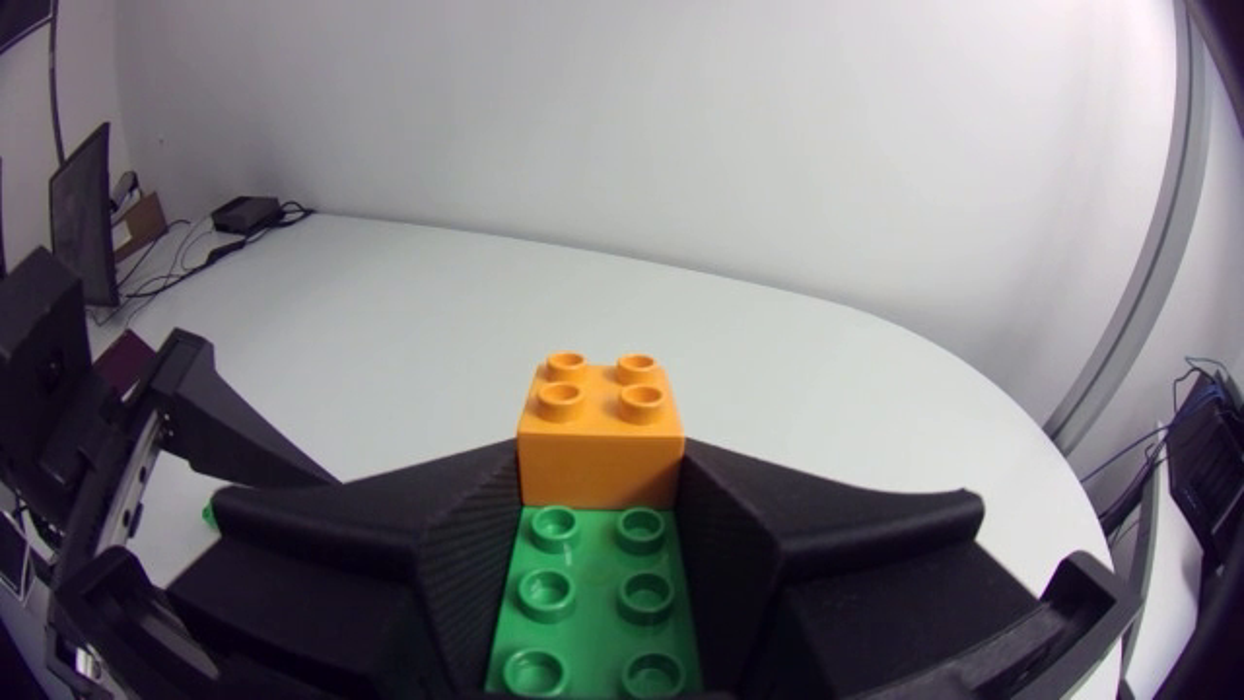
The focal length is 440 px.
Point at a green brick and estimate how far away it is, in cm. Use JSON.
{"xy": [593, 640], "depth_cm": 6.3}
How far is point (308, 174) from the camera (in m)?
0.833
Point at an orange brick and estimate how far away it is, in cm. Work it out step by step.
Location: (597, 424)
Endpoints: (518, 430), (681, 430)
Span in pixels = 681 − 518 = 163 px
Actual span ≈ 3.2 cm
Depth = focal length × actual span ÷ span in pixels = 440 × 3.2 ÷ 163 = 8.6 cm
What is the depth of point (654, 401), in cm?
9.3
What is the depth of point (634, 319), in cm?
57.8
